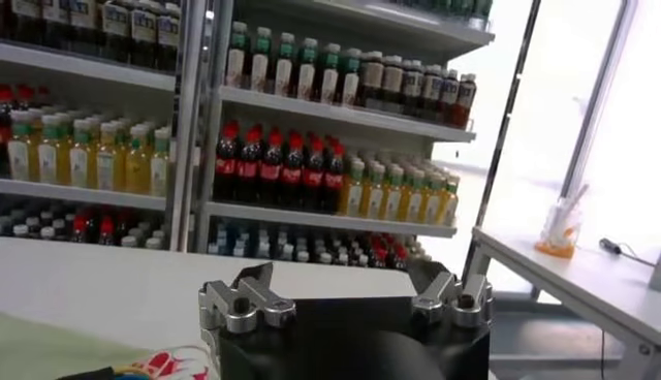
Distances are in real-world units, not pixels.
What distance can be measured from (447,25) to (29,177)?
138.3 centimetres

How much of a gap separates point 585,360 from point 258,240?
150.8cm

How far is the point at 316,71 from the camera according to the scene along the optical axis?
1123mm

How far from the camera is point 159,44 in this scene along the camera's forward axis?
100.8 centimetres

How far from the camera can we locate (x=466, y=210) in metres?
1.813

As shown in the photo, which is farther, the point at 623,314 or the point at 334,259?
the point at 334,259

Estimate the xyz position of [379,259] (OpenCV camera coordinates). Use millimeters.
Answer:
(161, 234, 1227)

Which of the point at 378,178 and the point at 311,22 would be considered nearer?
the point at 378,178

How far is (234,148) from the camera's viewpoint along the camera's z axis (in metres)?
1.074

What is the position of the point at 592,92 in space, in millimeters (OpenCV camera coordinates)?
(1473, -581, 1939)

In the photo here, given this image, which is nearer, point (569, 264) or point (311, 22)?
point (569, 264)

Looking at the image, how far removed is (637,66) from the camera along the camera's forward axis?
76.27 inches

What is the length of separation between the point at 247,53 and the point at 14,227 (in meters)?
0.863

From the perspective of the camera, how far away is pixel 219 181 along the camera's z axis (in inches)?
42.54

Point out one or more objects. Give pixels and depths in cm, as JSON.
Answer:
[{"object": "shirt", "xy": [61, 353], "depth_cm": 32.2}]

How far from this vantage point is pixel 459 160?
67.14 inches

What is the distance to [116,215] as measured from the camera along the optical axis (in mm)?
1154

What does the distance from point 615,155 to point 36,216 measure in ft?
9.417
